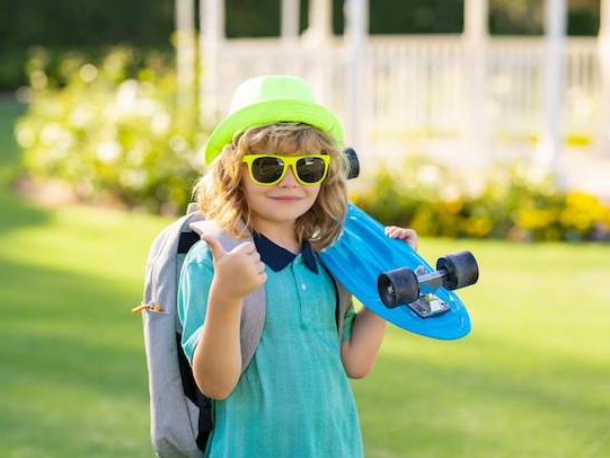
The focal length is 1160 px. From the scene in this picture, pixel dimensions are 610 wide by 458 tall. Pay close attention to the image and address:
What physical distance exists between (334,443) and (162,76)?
9.96m

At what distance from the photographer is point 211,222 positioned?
2411 mm

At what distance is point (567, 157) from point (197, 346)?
31.8 ft

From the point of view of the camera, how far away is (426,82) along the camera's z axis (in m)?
10.4

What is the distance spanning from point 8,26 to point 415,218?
56.0ft

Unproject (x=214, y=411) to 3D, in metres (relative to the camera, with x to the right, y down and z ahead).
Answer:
(-0.19, 0.39, 2.46)

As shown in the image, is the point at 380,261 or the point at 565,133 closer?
the point at 380,261

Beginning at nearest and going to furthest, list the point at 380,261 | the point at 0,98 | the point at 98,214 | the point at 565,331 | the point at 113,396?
the point at 380,261
the point at 113,396
the point at 565,331
the point at 98,214
the point at 0,98

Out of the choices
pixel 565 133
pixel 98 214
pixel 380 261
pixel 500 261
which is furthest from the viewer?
pixel 565 133

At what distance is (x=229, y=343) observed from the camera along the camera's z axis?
2.21 metres

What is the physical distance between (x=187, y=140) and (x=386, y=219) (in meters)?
1.93

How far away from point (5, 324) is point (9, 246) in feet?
7.93

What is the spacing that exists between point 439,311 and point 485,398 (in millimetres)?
2721

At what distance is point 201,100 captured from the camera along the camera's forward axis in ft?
34.1

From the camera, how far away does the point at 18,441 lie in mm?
4536

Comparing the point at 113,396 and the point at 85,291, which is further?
the point at 85,291

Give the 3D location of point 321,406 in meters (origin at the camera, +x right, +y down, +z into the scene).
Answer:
(0.03, 0.37, 2.40)

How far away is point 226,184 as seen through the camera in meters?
2.43

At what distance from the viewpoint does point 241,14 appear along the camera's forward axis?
24.4 m

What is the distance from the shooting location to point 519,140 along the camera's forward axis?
404 inches

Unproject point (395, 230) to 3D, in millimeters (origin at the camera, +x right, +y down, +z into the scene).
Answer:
(202, 4, 2613)

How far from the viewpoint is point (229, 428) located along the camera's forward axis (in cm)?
237
